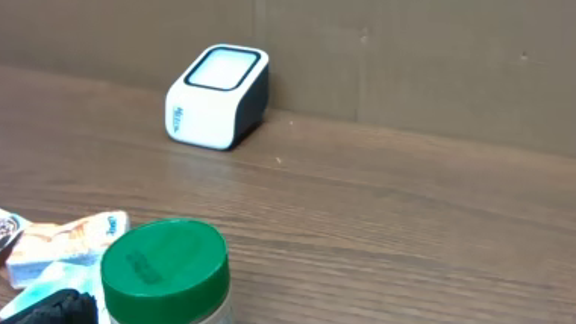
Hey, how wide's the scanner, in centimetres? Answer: 11.5 centimetres
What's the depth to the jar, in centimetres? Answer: 23.9 centimetres
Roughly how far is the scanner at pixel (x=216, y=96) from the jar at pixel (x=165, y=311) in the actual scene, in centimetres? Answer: 33.9 centimetres
